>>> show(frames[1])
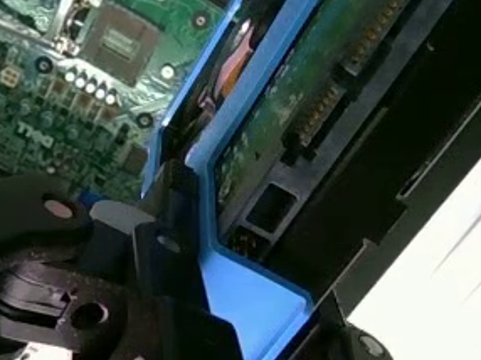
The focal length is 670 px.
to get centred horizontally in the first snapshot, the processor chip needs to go right.
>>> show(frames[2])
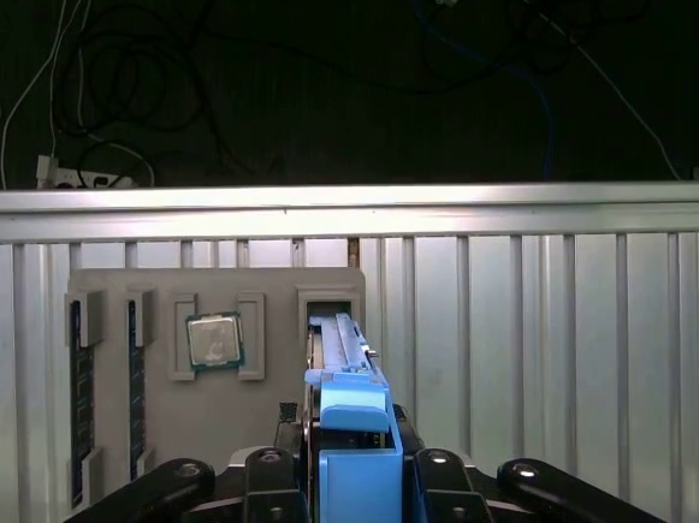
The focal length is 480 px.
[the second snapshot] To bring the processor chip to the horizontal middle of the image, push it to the right.
